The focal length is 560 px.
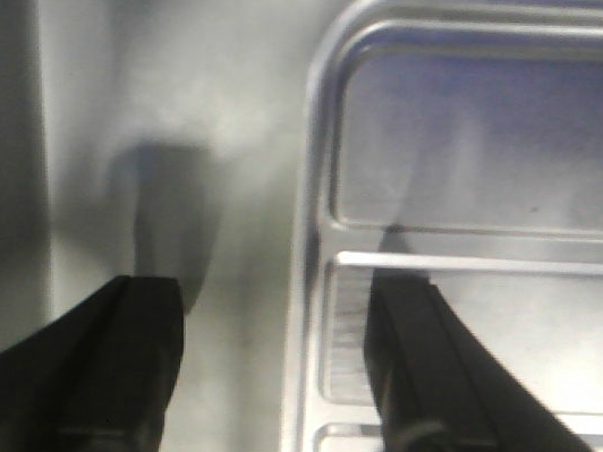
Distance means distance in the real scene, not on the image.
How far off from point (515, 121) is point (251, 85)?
2.11 inches

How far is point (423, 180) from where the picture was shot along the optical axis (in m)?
0.12

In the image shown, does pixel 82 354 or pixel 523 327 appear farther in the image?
pixel 523 327

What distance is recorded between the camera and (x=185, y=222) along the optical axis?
0.12 metres

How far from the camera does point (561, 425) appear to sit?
0.08 meters

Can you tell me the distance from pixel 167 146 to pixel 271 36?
32 millimetres

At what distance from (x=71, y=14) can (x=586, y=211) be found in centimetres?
11.3

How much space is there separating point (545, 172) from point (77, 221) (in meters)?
0.10

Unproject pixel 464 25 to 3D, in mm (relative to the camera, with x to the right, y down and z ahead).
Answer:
(31, -39, 108)

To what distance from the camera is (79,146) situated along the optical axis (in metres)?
0.12

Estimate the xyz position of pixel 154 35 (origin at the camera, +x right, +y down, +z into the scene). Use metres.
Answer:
(-0.030, -0.039, 0.112)

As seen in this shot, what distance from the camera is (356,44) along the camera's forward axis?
110mm

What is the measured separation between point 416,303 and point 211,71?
6.3cm

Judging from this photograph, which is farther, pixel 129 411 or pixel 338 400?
pixel 338 400

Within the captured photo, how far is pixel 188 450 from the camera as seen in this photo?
0.14m

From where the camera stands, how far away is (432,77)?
0.365 feet

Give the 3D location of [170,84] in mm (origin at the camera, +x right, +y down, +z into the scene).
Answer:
(-28, -30, 115)

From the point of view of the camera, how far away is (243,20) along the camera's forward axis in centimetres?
11.1

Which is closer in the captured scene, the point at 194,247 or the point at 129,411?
the point at 129,411

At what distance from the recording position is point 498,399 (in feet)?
0.27

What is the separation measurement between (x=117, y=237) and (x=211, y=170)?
2.7 cm
